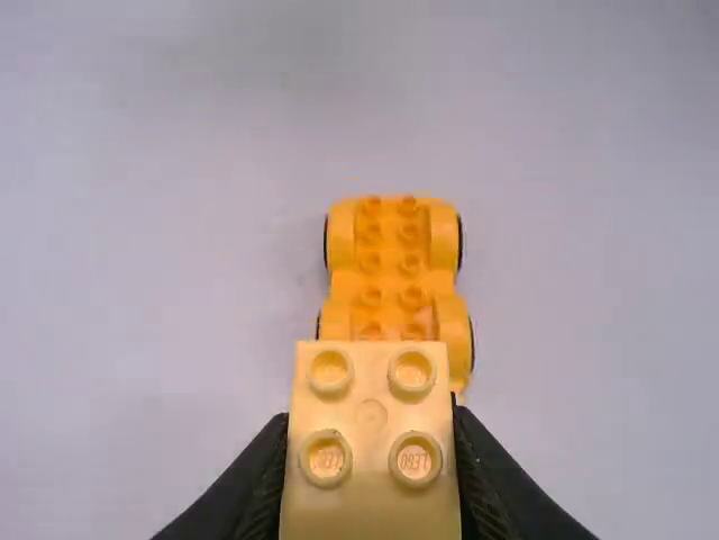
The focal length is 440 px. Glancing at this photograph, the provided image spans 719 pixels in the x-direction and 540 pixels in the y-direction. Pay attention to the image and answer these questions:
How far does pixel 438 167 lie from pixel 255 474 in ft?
0.680

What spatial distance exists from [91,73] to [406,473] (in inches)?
13.55

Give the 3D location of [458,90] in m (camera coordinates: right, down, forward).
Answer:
(0.057, -0.117, 0.279)

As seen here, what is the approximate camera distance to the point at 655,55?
0.964ft

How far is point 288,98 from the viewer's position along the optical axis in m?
0.279

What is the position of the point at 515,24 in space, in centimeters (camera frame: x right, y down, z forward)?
(10.7, -18.3, 31.8)

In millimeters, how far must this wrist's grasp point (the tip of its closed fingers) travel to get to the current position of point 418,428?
16

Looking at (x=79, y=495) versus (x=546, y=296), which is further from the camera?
(x=546, y=296)

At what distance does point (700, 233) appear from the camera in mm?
217

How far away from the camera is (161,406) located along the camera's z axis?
178mm

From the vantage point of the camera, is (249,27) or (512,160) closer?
(512,160)

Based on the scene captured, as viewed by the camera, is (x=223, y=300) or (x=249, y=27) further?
(x=249, y=27)

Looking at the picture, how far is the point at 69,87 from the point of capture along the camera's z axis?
0.292 m

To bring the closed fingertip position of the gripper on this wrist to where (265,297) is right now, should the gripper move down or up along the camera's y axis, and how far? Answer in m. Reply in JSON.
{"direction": "up", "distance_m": 0.024}

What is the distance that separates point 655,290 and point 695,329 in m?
0.022

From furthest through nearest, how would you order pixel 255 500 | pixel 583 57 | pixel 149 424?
pixel 583 57, pixel 149 424, pixel 255 500

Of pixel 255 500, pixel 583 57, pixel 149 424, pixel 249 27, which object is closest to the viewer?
pixel 255 500

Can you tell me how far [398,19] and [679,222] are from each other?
0.236 metres

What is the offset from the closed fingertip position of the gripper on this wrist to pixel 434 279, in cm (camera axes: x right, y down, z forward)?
(2.6, -3.2, 8.6)

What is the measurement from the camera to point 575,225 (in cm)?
22.1

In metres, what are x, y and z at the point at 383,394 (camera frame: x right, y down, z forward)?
(0.003, 0.023, 0.085)

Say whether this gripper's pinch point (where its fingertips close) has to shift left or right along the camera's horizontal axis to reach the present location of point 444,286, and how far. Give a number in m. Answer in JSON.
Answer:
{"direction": "right", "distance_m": 0.030}

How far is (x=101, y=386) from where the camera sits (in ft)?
0.602

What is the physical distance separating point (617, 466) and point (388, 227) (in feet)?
0.422

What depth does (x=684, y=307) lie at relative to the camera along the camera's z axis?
19.5cm

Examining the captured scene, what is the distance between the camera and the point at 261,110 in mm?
274

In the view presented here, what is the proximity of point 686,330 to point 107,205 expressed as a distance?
0.291 metres
